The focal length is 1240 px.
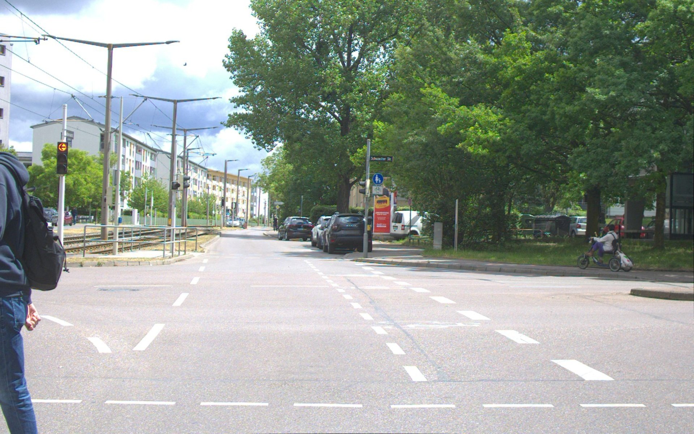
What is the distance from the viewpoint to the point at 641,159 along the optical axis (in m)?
33.9

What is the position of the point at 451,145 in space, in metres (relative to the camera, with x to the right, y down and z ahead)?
(3.90, -2.43, 45.32)

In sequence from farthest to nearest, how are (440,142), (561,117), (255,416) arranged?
(440,142) > (561,117) > (255,416)

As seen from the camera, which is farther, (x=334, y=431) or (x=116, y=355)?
(x=116, y=355)

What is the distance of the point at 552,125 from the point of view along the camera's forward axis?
1633 inches

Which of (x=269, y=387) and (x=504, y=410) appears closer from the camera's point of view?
(x=504, y=410)

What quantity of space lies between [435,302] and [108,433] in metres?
12.1

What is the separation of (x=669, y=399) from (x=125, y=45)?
5348 centimetres

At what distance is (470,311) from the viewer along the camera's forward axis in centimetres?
1806

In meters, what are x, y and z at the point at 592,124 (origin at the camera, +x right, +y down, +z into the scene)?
(7.89, -2.77, 39.40)

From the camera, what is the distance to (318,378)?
1073 cm

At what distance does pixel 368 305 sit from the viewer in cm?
1911

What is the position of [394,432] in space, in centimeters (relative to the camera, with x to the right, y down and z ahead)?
(33, 145, 821)

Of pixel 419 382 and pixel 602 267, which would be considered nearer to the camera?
pixel 419 382

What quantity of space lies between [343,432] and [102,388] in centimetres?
264

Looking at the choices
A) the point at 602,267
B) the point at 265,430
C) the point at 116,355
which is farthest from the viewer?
the point at 602,267

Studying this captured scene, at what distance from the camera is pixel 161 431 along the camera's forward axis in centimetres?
813

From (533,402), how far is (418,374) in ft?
5.72

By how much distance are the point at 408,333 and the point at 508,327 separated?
5.22ft

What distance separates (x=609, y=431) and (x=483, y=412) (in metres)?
1.11

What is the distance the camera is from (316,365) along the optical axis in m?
11.6

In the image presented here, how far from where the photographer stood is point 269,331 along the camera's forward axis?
14.6m

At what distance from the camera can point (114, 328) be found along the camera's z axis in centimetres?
1472
